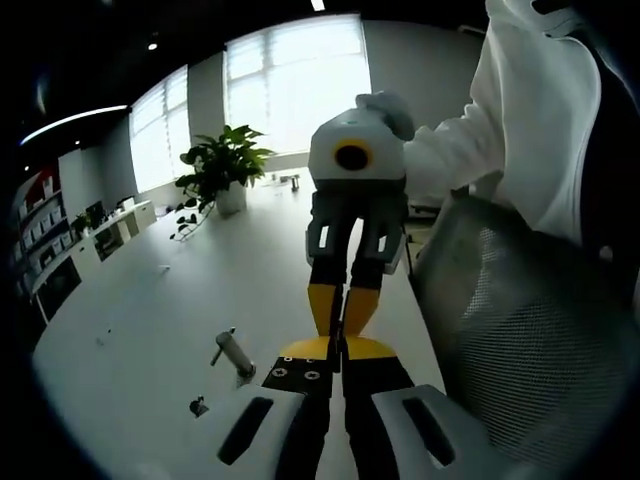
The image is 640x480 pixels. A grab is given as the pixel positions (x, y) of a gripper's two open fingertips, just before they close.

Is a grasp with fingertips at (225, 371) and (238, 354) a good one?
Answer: No

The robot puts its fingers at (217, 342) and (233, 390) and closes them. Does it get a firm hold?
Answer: Yes

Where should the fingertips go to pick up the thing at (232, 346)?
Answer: [[209, 363], [260, 356]]

